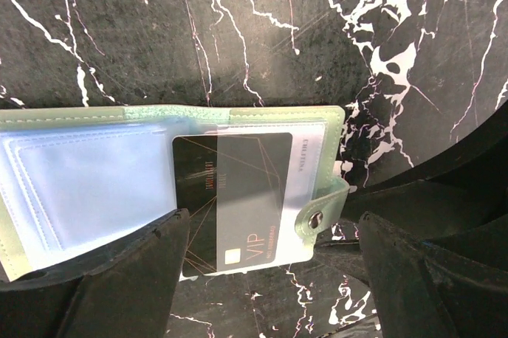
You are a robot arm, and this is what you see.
camera range to the card holder seen at column 81, row 184: 13 centimeters
the card holder seen at column 81, row 184 lateral offset: left: 8 centimeters
